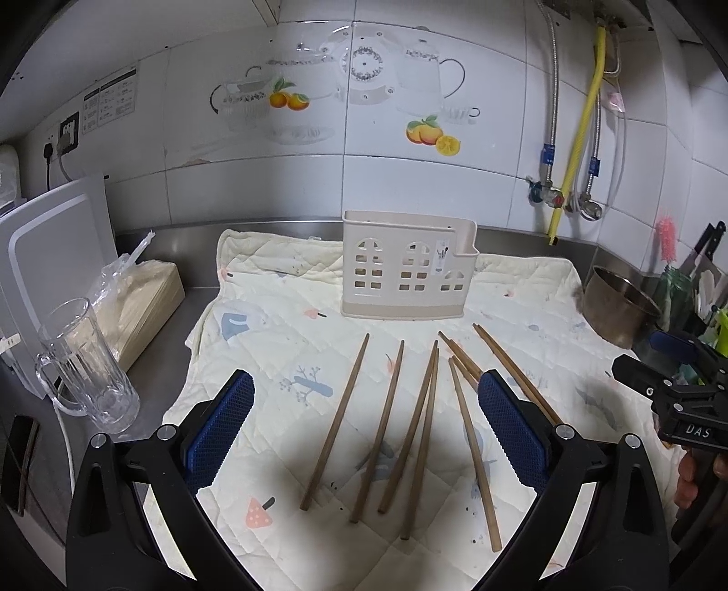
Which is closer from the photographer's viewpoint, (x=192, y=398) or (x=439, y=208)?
(x=192, y=398)

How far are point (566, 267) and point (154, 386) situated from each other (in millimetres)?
792

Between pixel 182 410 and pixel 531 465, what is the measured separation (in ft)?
0.969

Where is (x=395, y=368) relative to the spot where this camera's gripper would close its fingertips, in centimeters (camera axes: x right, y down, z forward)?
(3.4, 5.4, 19.2)

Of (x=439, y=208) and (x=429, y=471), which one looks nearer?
(x=429, y=471)

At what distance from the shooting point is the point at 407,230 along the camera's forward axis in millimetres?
342

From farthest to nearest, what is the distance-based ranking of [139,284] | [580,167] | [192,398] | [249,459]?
[580,167]
[139,284]
[192,398]
[249,459]

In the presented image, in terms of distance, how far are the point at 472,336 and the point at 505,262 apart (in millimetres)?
214

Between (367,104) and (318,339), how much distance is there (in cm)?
36.9

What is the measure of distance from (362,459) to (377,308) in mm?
224

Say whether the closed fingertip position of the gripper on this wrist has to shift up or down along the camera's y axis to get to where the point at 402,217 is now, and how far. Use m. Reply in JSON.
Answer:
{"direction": "up", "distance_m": 0.147}

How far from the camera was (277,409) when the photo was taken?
25.8 cm

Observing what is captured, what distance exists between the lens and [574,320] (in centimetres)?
42.7

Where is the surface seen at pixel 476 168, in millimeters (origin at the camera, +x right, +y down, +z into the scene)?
(200, -228, 449)

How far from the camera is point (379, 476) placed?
0.670 ft

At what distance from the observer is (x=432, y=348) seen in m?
0.357

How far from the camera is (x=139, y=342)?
28.9cm

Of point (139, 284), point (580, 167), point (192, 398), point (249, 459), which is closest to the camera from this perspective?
point (249, 459)

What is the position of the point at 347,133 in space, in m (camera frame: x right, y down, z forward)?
(-0.031, -0.258, 0.397)

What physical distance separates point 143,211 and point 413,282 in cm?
52.2

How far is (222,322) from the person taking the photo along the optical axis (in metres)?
0.347

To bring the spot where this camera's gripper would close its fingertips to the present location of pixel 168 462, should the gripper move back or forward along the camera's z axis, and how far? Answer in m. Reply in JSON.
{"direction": "back", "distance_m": 0.081}

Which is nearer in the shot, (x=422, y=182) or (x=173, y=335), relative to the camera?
(x=173, y=335)

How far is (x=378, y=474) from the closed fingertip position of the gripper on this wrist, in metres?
0.142

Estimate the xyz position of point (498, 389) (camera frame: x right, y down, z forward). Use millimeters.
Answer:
(49, 36, 92)

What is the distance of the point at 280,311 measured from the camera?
39.7cm

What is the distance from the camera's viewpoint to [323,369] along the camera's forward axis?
0.314m
